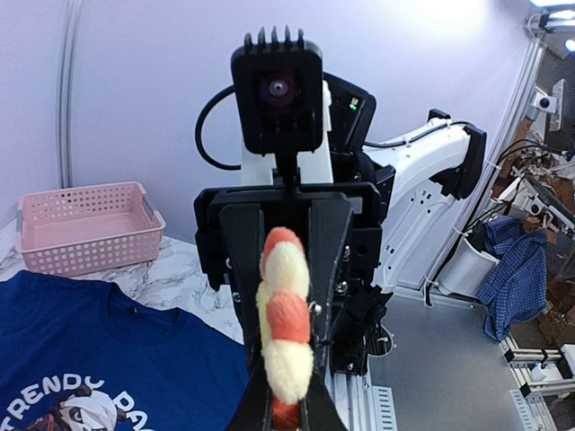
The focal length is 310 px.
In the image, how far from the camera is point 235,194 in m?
0.155

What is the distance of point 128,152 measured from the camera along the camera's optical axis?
66.9 cm

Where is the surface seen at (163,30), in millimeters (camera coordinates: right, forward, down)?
(-258, 538, -382)

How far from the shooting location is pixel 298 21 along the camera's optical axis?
0.516m

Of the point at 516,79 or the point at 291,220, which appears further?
the point at 516,79

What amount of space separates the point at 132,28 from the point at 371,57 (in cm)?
51.6

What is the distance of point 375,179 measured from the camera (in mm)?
264

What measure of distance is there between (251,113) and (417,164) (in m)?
0.260

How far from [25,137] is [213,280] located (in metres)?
0.683

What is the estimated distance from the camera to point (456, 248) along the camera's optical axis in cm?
68.5

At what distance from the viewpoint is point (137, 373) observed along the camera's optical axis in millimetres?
363

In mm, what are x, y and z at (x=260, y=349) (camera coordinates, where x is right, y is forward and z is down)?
(-8, 91, 45)

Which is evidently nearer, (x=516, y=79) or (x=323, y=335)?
(x=323, y=335)

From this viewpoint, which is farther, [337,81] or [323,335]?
[337,81]

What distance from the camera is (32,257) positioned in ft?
1.301

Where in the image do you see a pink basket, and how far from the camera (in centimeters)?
[81,224], 60.5 centimeters

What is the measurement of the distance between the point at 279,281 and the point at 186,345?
431 mm

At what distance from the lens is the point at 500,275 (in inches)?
25.95
